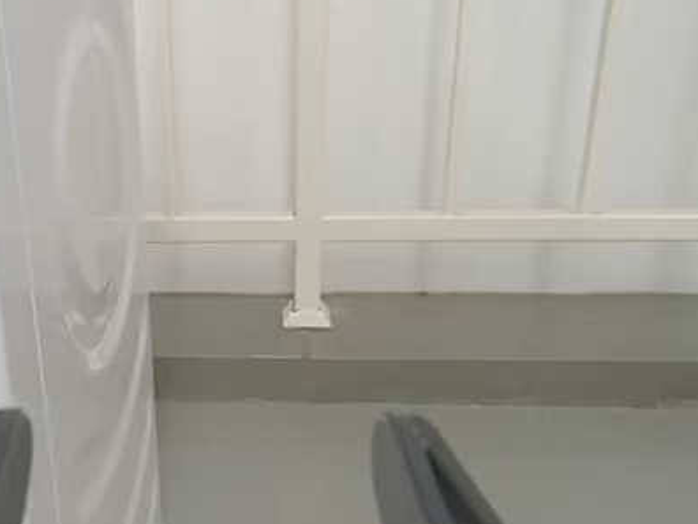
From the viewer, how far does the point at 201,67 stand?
116.7 cm

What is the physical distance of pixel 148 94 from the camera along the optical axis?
45.11 inches

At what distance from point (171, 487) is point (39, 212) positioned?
60.0cm

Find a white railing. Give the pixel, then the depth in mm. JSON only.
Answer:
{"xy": [635, 224], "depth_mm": 1227}

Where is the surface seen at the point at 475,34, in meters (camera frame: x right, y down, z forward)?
(0.158, -0.300, 1.211)

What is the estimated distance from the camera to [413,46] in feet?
3.96

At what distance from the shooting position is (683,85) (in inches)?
49.45

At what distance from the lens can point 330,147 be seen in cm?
124.0

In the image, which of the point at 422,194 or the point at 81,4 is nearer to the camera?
the point at 81,4

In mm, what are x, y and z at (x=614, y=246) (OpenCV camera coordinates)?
(373, -21, 1356)

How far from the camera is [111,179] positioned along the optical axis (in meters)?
0.62

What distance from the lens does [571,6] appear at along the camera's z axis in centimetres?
120.8

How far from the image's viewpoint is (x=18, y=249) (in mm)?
384

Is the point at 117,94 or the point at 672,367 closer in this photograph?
the point at 117,94

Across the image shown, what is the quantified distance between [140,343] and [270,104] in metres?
0.55

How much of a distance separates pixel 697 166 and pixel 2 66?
1.12 m

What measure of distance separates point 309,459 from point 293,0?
0.59 m

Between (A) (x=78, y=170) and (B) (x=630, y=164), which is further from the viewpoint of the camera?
(B) (x=630, y=164)
